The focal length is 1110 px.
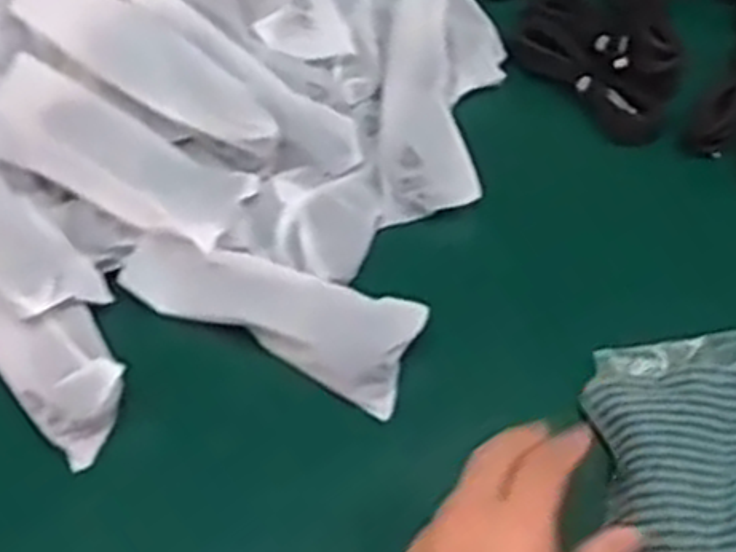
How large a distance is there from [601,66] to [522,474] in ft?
0.995

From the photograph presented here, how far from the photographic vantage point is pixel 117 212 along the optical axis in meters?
0.590

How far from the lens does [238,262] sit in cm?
58.8

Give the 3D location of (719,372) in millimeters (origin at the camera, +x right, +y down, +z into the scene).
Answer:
(174, 49, 535)

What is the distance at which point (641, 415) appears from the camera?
525 mm

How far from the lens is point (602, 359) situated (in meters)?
0.550

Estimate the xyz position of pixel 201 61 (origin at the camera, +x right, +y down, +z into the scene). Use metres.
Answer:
(-0.088, -0.117, 0.610)

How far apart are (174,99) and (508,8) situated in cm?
23.1

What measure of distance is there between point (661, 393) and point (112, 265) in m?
0.292

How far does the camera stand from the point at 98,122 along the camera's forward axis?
611 millimetres

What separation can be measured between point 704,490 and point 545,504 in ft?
0.394

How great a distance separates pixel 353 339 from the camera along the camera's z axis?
55.7 cm

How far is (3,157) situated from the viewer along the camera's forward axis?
0.637m

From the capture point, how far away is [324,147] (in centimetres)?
61.5

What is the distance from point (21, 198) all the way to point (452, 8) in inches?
10.66

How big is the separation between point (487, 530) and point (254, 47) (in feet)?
1.068

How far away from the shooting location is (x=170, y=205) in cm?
59.5

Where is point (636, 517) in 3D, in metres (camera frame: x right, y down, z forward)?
(0.121, 0.109, 0.496)
